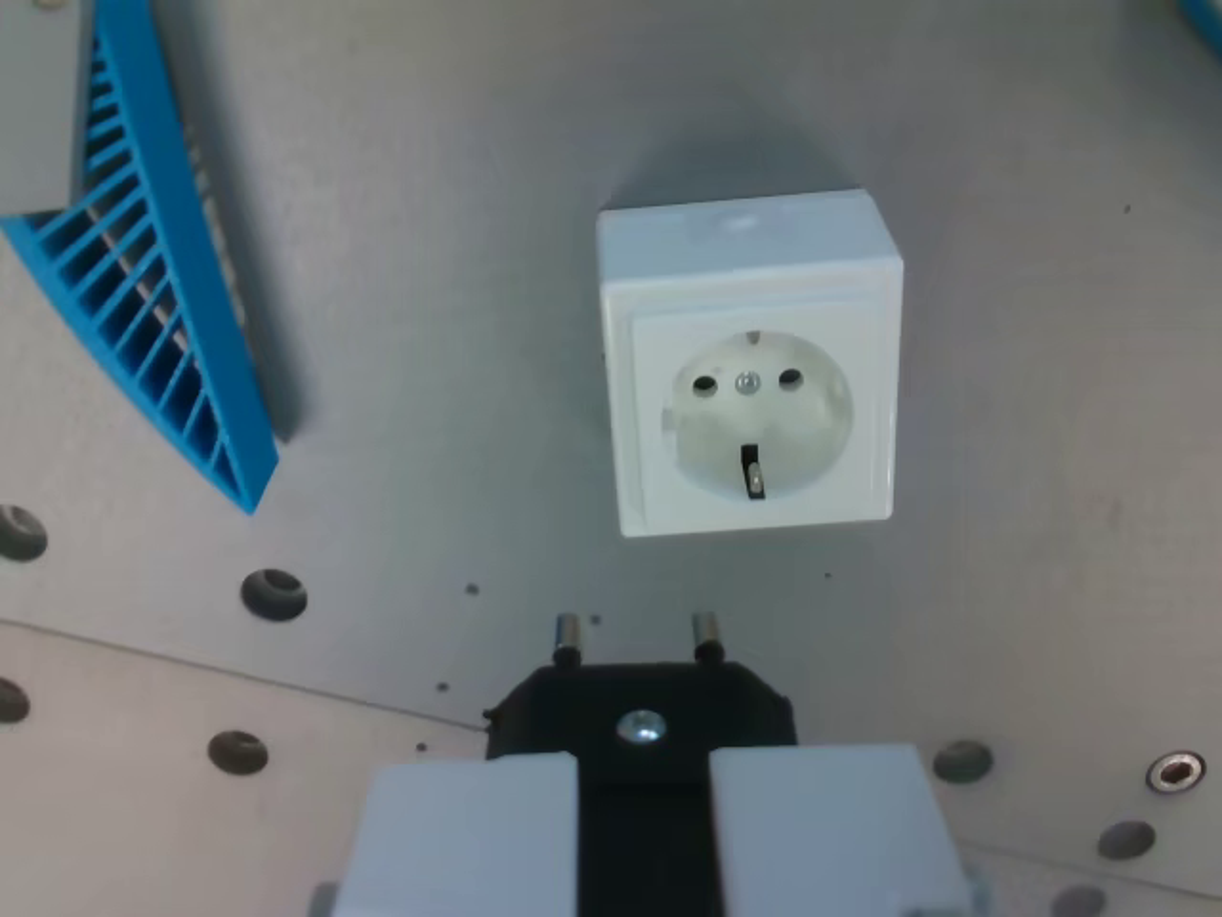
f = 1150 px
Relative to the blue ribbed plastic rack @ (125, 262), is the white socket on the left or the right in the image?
right

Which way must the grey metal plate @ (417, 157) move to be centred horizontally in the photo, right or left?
right

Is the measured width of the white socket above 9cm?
No.

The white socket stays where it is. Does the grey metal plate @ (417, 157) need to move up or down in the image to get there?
down

